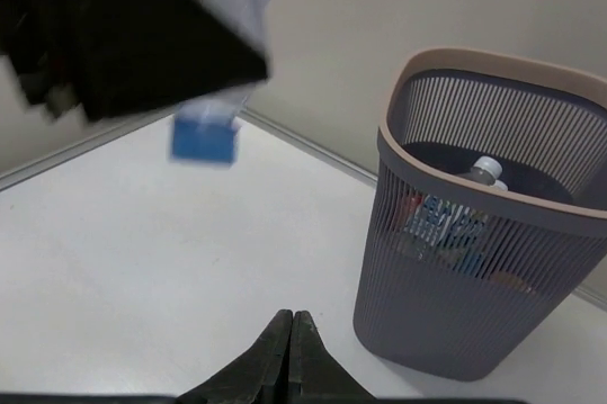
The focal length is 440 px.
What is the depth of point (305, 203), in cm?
76.5
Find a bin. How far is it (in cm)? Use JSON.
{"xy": [449, 299], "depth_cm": 43.1}
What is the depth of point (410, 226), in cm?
38.7
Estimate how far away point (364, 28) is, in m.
0.704
